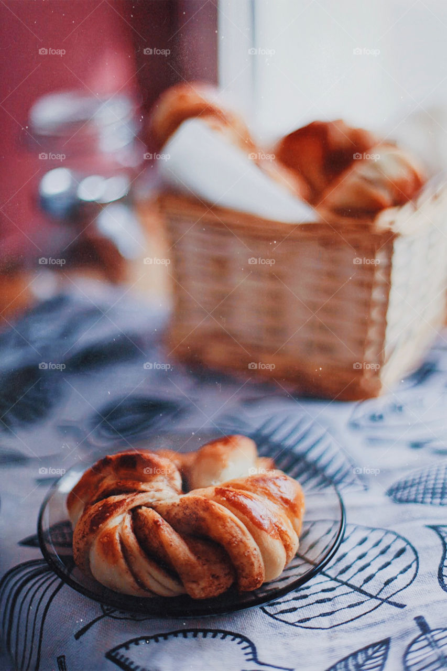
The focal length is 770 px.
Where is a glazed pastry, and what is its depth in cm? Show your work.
Location: (186, 520)
Opposite edges: (73, 526), (303, 514)
Size in the image = sqrt((303 - 73)^2 + (526 - 514)^2) = 230 px
Physical size: about 11.6 cm
Depth = focal length * physical size / size in the image = 770 * 11.6 / 230 = 38.8 cm
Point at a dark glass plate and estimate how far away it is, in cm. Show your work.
Location: (228, 602)
Opposite edges: (40, 545), (344, 532)
Size in the image = sqrt((344 - 40)^2 + (545 - 532)^2) = 304 px
Physical size: about 16.1 cm
Depth = focal length * physical size / size in the image = 770 * 16.1 / 304 = 40.8 cm
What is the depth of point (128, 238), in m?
0.45
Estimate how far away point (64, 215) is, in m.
0.45
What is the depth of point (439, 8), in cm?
43.1
